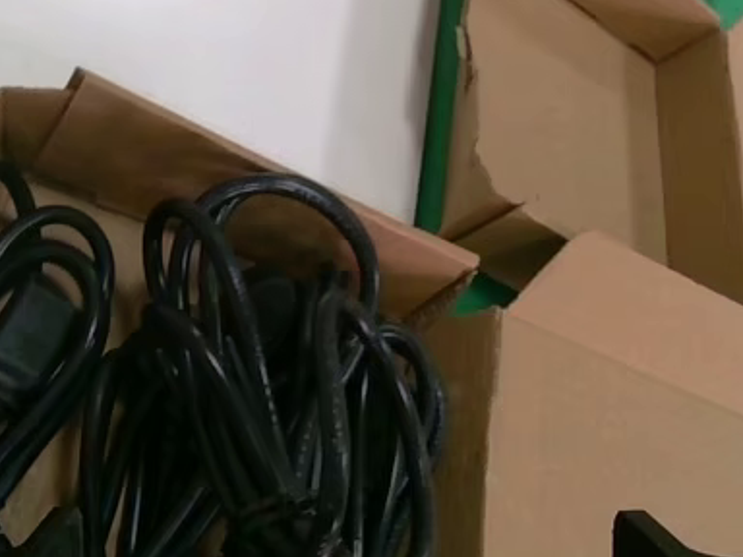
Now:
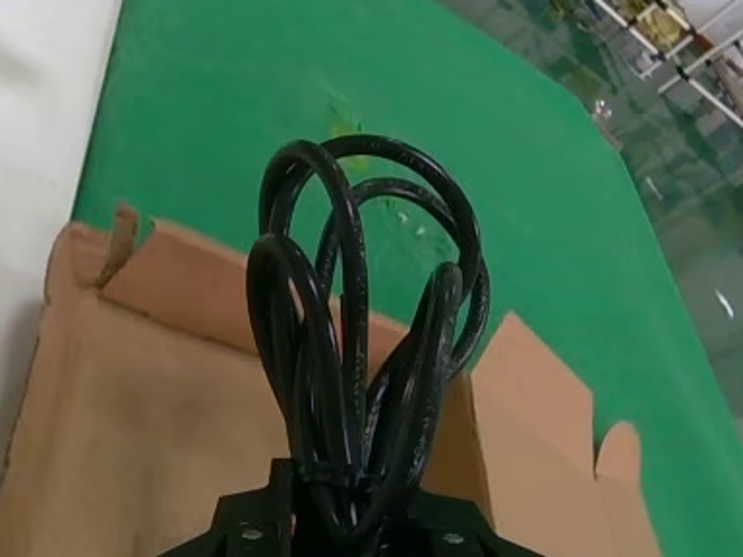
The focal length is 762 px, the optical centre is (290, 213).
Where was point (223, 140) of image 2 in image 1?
out of view
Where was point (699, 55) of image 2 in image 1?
out of view
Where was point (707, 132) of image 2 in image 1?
out of view
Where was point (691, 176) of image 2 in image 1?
out of view
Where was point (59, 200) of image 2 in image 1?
out of view
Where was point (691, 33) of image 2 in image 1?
out of view
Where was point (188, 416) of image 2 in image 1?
[533, 23]
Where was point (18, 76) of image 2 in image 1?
out of view
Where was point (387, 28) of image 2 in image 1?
out of view
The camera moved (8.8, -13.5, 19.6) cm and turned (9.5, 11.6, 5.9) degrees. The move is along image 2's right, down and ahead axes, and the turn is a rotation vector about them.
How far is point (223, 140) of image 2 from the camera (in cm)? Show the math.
Same point in image 1: out of view, so can't triangulate
Depth ≈ 45.1 cm
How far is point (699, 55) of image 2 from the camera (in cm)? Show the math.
Same point in image 1: out of view, so can't triangulate
Depth ≈ 448.5 cm
